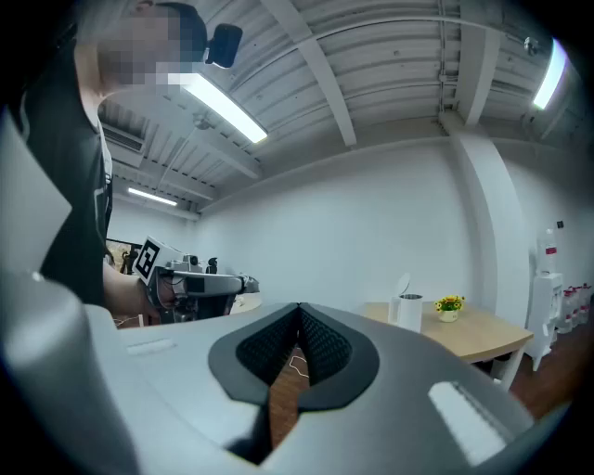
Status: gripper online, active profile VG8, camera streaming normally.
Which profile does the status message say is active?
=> VG8
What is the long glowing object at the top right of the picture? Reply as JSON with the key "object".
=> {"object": "ceiling light"}
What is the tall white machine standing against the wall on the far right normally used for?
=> Dispensing drinking water
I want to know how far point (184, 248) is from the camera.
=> 12.5ft.
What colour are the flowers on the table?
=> Yellow
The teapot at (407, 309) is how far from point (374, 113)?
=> 6.5ft.
